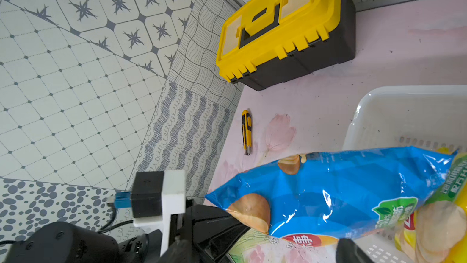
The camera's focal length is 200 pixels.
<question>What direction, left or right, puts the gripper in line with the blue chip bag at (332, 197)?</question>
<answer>right</answer>
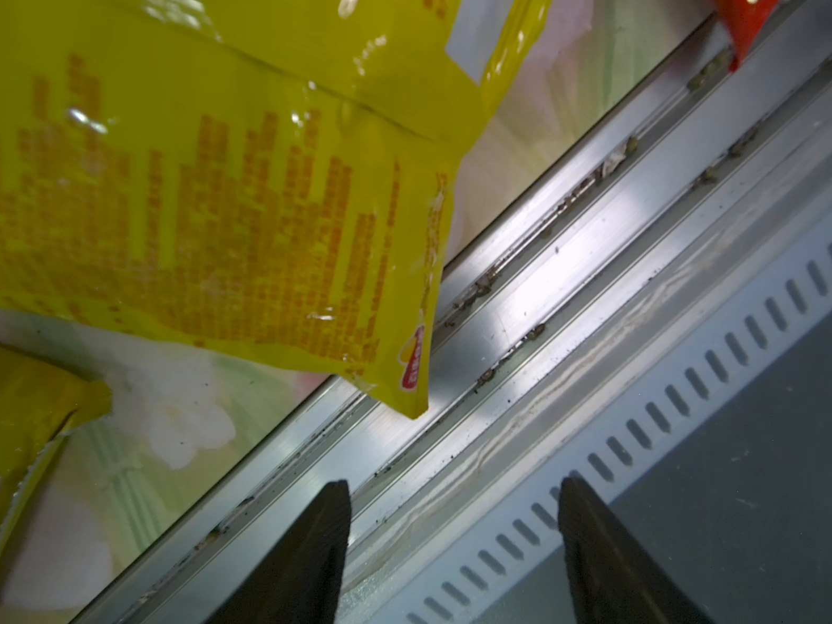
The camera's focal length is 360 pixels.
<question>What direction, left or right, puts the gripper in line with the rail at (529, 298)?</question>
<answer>right</answer>
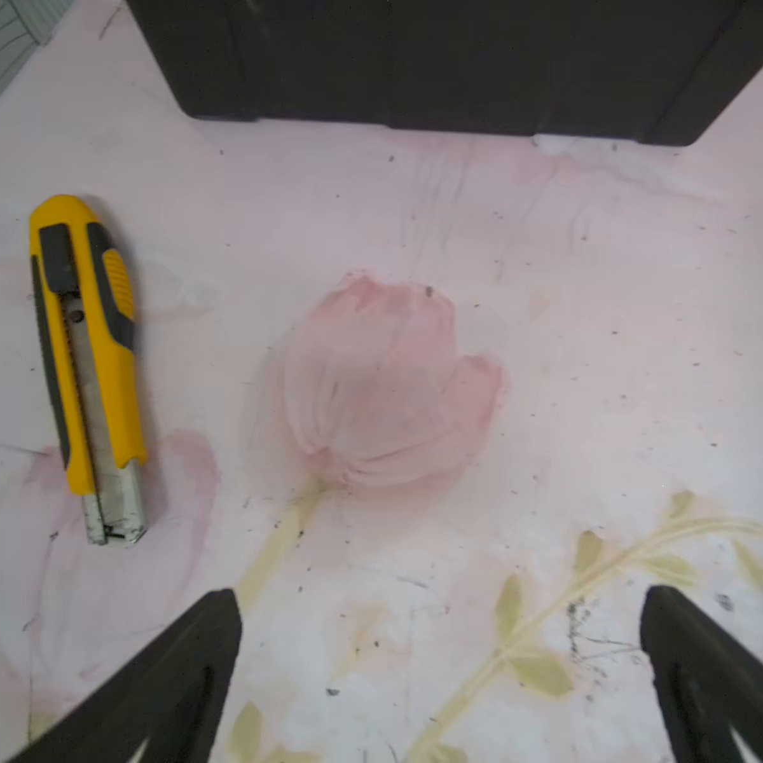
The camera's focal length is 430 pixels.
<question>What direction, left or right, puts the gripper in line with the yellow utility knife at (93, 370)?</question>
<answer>left</answer>
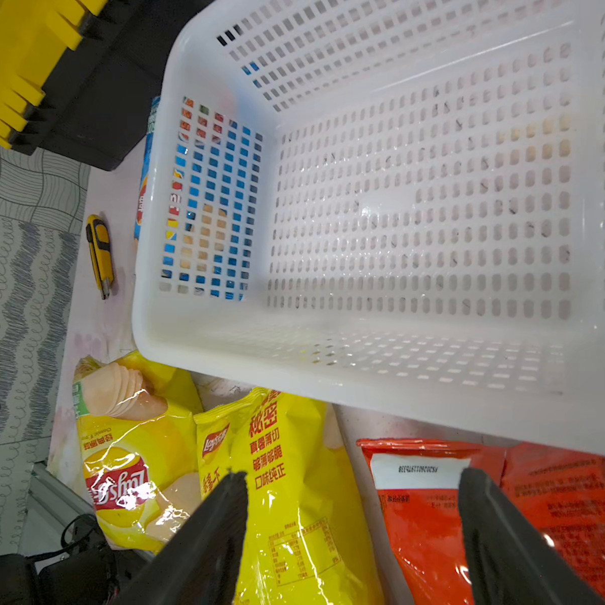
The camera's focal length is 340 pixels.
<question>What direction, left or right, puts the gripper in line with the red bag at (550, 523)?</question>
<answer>right</answer>
